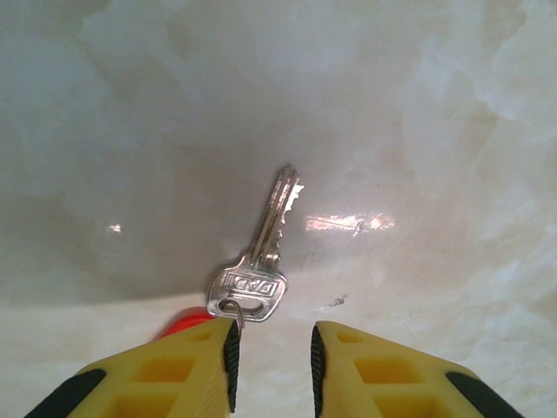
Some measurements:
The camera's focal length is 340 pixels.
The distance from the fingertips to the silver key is two centimetres.
